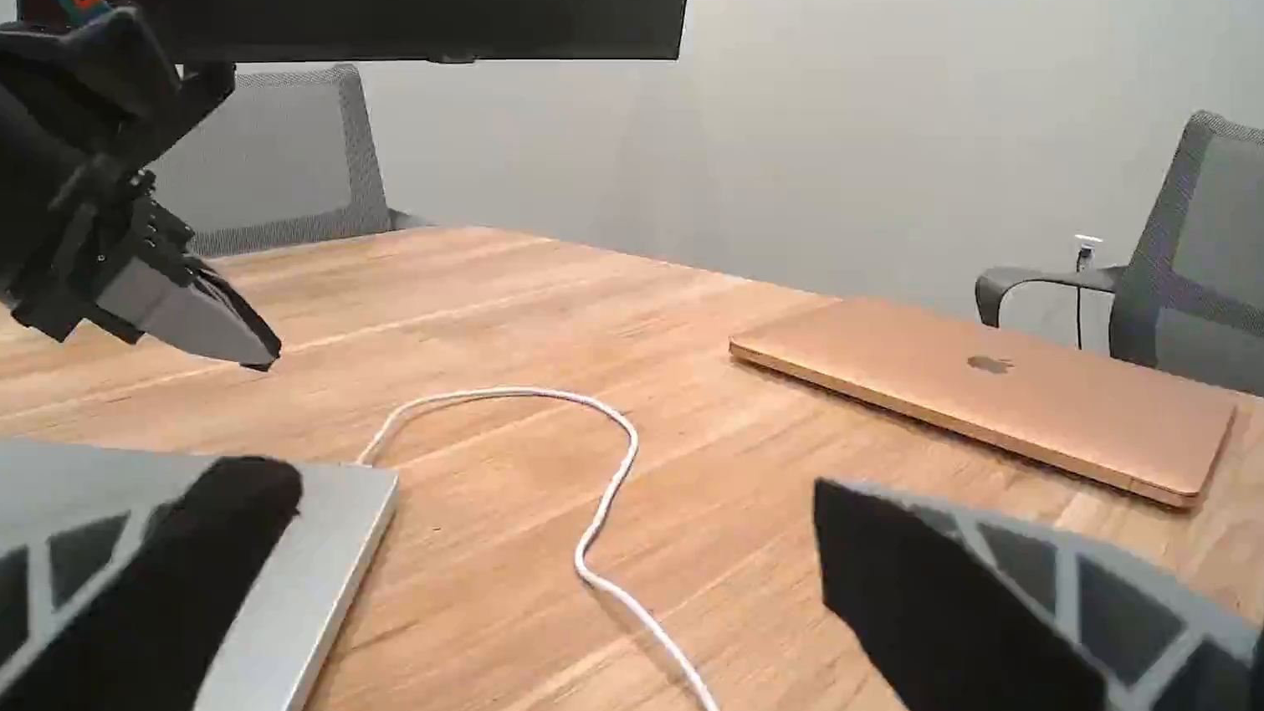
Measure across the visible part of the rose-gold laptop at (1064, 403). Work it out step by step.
True size ≈ 30.3 cm
Endpoints: (798, 312), (1216, 455)
Size in the image = √((1216 - 798)² + (455 - 312)²) = 442 px
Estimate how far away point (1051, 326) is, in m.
2.148
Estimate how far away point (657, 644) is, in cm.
29.8
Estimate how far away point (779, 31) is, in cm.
262.5
